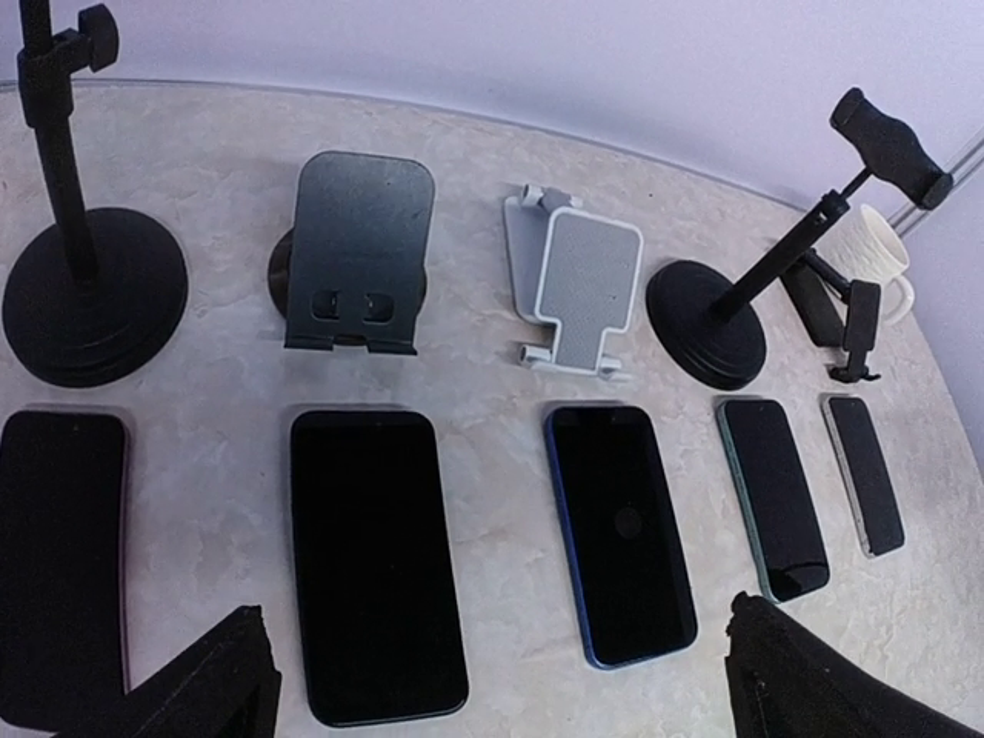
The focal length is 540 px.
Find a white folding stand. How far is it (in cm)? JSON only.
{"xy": [575, 260], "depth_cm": 31.1}
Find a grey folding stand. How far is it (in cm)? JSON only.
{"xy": [346, 277], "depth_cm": 26.5}
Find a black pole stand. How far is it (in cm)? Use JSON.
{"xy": [701, 315], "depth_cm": 38.2}
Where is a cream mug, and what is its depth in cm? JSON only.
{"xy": [863, 246], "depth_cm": 48.0}
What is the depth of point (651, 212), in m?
0.455
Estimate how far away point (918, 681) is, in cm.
31.1
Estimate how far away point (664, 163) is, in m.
0.542
